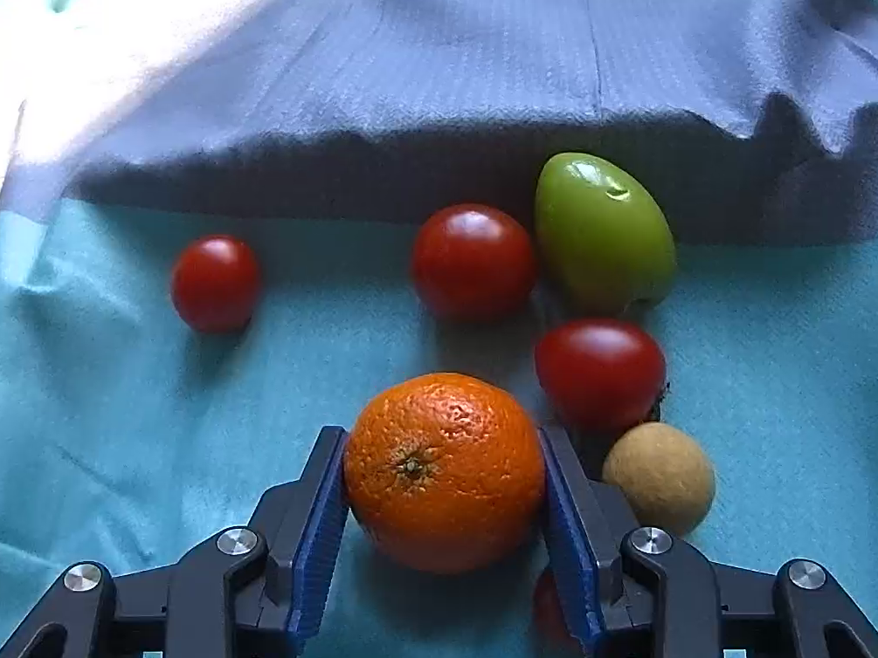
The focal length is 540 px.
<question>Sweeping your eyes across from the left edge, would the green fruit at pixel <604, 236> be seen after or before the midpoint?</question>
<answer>after</answer>
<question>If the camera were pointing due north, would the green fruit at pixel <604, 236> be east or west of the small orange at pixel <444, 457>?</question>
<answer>east</answer>
